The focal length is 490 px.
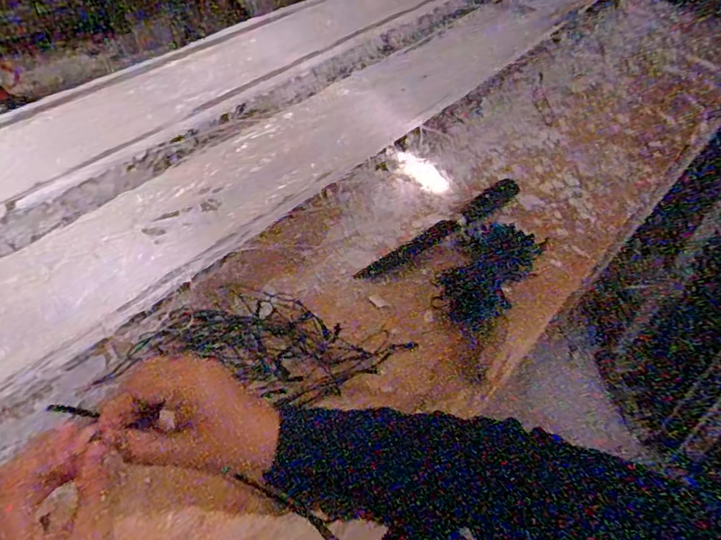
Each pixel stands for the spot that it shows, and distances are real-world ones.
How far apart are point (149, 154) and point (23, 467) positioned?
1.177ft

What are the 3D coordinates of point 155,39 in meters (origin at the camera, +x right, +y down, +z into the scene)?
(-0.599, -0.674, 1.425)

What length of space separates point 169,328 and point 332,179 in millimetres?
247

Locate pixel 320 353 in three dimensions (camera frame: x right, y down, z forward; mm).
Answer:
(-39, 81, 472)

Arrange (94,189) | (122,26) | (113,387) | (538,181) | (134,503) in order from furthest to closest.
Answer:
(122,26), (538,181), (94,189), (113,387), (134,503)

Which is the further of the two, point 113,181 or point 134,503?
point 113,181

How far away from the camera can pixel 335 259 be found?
0.558 m

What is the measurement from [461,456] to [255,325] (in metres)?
0.228

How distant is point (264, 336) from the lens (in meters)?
0.478

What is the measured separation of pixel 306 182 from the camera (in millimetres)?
565

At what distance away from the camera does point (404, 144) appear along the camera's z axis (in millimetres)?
685

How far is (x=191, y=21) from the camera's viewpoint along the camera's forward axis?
1.400 metres

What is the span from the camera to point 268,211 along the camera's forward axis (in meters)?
0.533

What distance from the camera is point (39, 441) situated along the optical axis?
40.0 centimetres

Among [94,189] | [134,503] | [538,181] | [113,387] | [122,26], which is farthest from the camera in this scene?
[122,26]

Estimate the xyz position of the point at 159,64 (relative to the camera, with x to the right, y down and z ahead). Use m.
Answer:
(-0.279, -0.286, 0.676)

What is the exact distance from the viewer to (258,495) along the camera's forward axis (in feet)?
1.285

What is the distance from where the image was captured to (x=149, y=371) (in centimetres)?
44.9

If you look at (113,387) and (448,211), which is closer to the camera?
(113,387)

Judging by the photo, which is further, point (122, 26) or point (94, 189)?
point (122, 26)

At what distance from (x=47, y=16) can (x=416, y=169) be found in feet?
4.187

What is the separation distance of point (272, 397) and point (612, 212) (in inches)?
19.63

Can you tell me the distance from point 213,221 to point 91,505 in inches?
10.77
